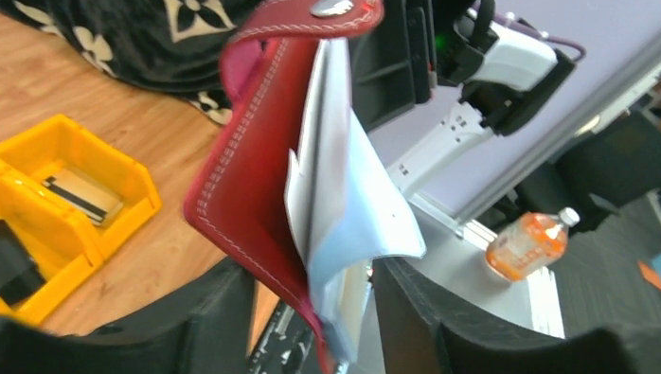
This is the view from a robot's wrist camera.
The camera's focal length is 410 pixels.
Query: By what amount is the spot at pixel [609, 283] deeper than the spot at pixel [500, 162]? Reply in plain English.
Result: It's 2.128 m farther away.
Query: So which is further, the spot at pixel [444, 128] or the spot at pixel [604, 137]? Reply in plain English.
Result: The spot at pixel [604, 137] lies farther out.
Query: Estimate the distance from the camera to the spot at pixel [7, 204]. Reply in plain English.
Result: About 0.472 m from the camera.
